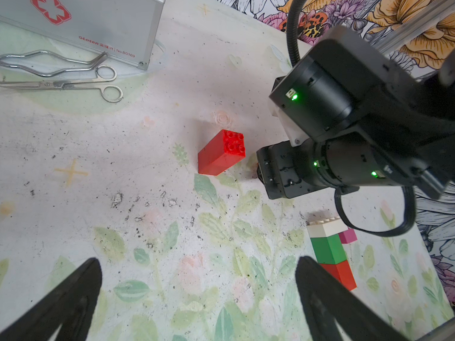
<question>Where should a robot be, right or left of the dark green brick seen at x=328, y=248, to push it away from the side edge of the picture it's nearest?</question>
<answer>Right</answer>
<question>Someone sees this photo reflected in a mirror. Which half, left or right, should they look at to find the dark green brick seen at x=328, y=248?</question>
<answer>Left</answer>
